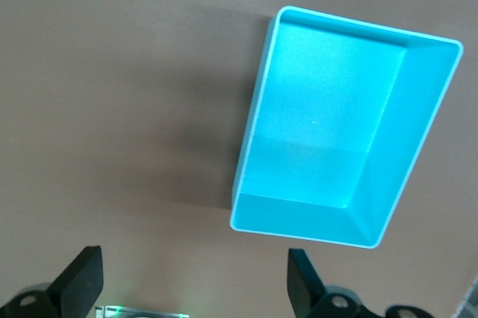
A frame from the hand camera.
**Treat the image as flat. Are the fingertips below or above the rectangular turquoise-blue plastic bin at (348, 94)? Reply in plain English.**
The fingertips appear below the rectangular turquoise-blue plastic bin at (348, 94) in the image.

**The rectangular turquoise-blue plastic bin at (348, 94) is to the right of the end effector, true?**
Yes

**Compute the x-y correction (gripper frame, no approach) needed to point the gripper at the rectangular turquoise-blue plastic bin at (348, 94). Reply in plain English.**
The in-plane displacement from the gripper axis to the rectangular turquoise-blue plastic bin at (348, 94) amounts to 0.22 meters to the right and 0.09 meters up.

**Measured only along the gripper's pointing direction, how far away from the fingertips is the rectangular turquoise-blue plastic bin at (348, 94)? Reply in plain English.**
Along where the gripper points, the separation between its tips and the rectangular turquoise-blue plastic bin at (348, 94) is 0.36 meters.

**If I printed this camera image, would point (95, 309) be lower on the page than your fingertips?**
Yes.

